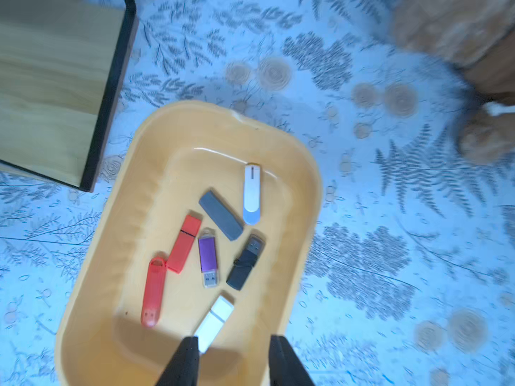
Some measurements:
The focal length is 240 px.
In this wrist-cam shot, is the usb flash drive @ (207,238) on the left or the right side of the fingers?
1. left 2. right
1
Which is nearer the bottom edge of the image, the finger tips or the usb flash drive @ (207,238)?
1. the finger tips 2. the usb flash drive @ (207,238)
1
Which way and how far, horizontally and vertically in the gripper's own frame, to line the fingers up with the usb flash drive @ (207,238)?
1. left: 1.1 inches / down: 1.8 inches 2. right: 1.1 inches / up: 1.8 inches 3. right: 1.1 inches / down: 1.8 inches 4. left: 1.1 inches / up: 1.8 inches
1
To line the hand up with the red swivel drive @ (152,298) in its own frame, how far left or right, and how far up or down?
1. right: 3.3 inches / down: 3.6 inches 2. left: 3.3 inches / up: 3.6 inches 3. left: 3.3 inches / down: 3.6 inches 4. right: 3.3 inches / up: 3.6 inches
3
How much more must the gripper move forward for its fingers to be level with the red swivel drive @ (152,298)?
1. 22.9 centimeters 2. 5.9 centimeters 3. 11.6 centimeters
3
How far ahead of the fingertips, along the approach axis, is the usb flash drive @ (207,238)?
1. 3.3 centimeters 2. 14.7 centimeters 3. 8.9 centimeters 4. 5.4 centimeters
2
